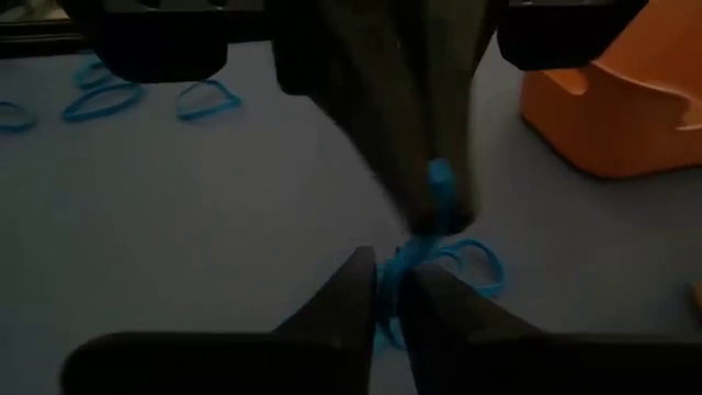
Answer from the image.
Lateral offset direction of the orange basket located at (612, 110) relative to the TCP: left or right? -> Right.
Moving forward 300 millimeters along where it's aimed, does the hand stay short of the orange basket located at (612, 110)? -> Nope.
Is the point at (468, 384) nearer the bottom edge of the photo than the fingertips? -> Yep.
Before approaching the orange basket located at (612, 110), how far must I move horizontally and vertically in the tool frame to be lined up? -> Right: 155 millimeters, up: 30 millimeters.
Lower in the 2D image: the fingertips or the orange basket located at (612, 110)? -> The fingertips.
